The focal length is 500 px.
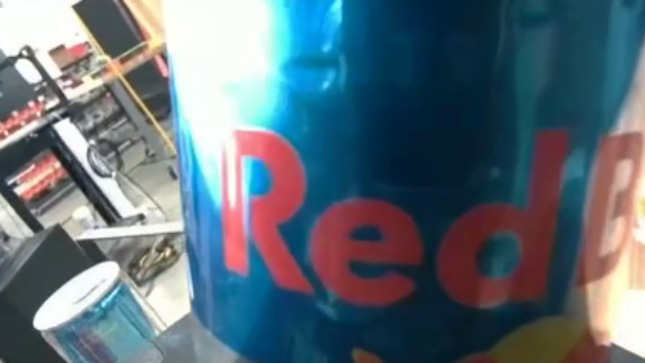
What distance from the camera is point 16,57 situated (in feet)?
10.007

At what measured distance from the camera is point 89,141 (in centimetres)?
338.5

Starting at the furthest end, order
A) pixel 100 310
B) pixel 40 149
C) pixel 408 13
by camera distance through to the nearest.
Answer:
pixel 40 149
pixel 100 310
pixel 408 13

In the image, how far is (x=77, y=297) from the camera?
0.264 m

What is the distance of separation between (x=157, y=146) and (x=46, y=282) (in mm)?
2521

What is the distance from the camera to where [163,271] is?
284.2 cm

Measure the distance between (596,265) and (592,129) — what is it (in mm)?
16

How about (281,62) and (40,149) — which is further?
(40,149)

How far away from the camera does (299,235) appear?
5.3 cm

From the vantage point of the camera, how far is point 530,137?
0.050 m

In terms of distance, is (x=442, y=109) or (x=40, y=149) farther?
(x=40, y=149)

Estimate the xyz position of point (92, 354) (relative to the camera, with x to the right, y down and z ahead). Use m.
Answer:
(-0.120, 0.090, 0.251)

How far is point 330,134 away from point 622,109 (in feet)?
0.103

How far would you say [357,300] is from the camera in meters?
0.052

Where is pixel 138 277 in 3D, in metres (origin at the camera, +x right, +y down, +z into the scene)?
(-1.088, 0.572, 2.887)

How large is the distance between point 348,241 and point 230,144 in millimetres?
17

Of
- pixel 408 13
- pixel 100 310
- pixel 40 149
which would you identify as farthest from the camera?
pixel 40 149

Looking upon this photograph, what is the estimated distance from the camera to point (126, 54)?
4465mm

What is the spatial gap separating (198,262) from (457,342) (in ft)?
0.109

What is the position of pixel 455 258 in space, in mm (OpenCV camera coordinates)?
(14, 8, 51)

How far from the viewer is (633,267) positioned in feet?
1.127
